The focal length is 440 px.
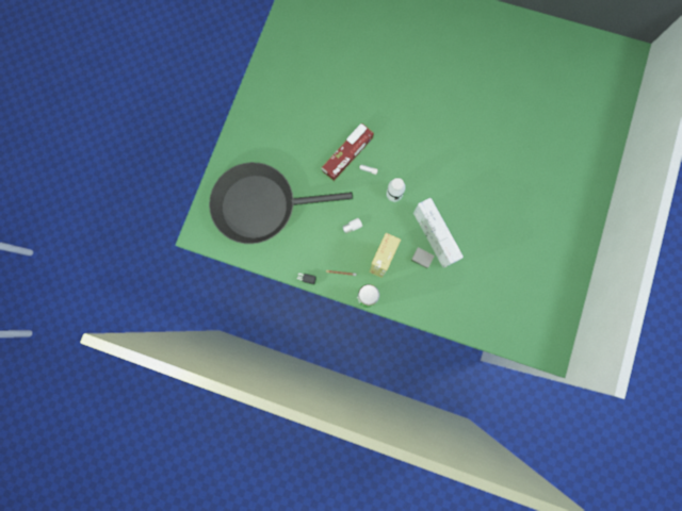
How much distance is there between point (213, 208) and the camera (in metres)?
1.254

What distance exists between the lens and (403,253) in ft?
4.114

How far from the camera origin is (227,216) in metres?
1.280

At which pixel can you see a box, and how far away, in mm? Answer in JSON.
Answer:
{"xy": [437, 233], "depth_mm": 1161}

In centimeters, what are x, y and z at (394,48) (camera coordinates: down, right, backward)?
(-63.6, 16.5, -135.6)

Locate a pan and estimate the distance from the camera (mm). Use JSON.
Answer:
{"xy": [257, 202], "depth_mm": 1285}

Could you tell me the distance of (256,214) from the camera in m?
1.279

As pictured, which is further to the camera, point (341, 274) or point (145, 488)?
point (145, 488)

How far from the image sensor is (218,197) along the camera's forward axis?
1273 mm

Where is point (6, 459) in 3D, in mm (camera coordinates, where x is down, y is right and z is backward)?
(898, -1470, -1944)

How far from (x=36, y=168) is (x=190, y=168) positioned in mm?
757

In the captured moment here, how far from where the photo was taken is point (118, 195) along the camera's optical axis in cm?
212.6

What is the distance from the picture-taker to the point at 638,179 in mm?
1154

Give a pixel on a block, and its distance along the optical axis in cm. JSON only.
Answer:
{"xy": [422, 258], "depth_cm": 122.5}

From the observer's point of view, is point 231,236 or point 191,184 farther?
point 191,184

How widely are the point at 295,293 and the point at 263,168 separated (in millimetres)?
868

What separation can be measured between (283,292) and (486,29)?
1306mm

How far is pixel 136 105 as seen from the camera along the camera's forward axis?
2.199 metres

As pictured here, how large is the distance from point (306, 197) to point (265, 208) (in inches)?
5.19

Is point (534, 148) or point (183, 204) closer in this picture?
point (534, 148)
